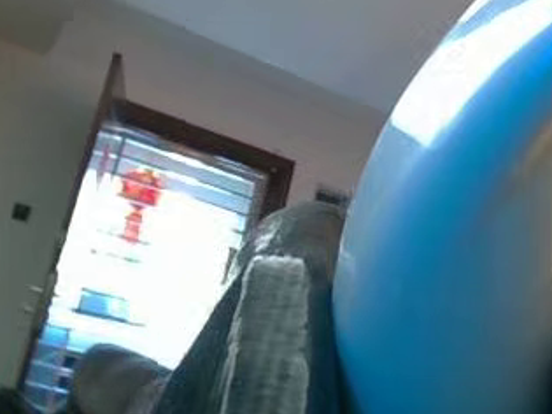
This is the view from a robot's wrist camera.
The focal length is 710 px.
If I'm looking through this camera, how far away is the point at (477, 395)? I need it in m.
Approximately 0.061 meters.
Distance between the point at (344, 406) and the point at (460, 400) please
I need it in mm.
Approximately 10 millimeters.
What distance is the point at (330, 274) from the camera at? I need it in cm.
Approximately 6.9 centimeters.
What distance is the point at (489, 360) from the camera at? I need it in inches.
Approximately 2.4 inches.
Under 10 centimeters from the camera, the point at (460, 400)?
Yes.
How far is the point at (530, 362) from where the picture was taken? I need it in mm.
Approximately 62 millimeters.
